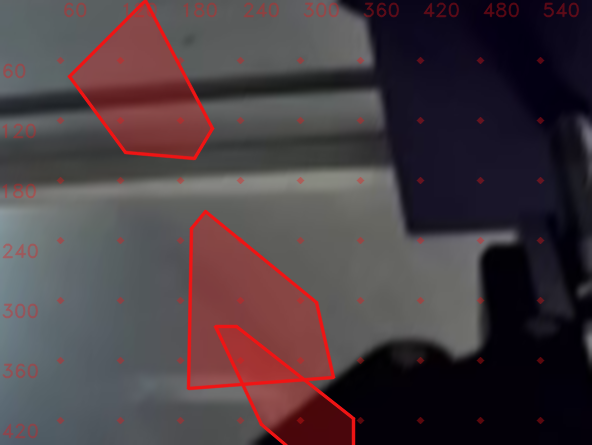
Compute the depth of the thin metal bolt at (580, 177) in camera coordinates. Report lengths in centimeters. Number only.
18.1

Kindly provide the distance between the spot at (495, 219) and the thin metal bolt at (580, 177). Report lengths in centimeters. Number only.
4.4

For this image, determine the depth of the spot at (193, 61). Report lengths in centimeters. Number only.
29.4

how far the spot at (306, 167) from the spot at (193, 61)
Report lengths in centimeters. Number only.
4.9

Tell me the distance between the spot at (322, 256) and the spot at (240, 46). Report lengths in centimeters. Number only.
8.8

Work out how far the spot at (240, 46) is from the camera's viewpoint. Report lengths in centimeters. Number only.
28.8

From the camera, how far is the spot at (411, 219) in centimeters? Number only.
22.7

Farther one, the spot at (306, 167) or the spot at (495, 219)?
spot at (306, 167)

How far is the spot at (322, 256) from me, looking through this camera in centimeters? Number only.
34.5

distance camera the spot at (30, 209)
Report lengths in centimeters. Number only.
34.4

